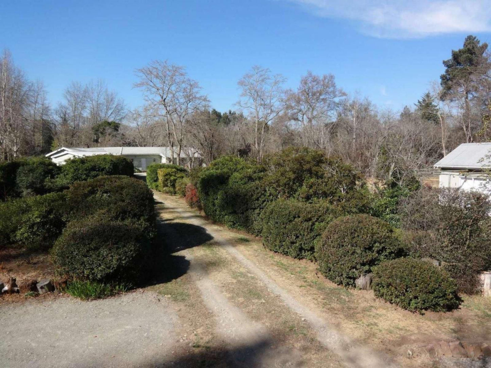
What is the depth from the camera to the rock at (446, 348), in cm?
464.5
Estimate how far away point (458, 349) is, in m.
4.648
